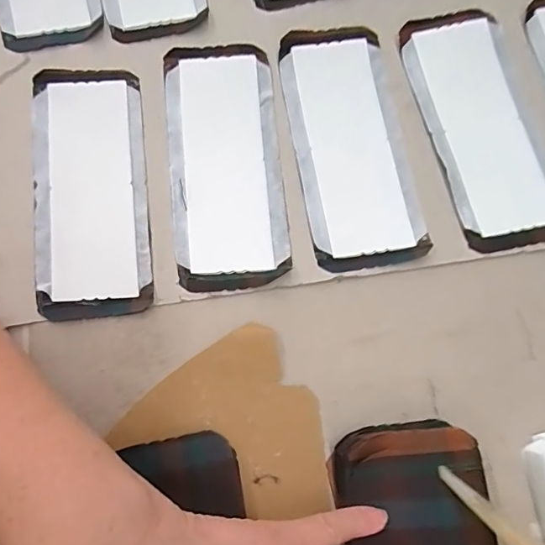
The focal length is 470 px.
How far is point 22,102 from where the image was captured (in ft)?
0.972

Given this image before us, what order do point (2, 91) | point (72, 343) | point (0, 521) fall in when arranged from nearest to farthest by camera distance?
1. point (0, 521)
2. point (72, 343)
3. point (2, 91)

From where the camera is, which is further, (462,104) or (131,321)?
(462,104)

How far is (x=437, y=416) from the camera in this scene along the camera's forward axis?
29.3cm

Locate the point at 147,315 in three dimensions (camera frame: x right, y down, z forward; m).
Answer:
(-0.078, 0.027, 0.278)

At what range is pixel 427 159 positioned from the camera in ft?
1.100

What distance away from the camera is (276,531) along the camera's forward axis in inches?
8.30

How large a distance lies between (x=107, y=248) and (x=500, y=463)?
0.260 metres

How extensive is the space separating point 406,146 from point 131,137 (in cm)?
18.0

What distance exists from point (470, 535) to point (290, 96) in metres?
0.279

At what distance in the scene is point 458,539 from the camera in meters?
0.255

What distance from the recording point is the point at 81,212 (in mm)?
284

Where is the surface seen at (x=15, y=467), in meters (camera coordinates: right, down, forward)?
(-0.105, 0.079, 0.174)

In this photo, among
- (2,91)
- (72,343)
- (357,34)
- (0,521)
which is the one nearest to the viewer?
(0,521)

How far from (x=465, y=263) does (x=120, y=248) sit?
0.703ft

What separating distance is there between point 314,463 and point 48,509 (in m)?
0.153

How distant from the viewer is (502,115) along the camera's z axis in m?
0.351

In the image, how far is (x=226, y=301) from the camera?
0.944 ft

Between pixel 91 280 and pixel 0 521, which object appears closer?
pixel 0 521

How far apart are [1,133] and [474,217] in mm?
309

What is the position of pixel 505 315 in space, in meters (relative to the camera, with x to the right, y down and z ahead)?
(0.136, 0.027, 0.316)

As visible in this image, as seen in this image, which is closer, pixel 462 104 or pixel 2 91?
pixel 2 91

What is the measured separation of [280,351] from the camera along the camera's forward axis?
0.936 ft
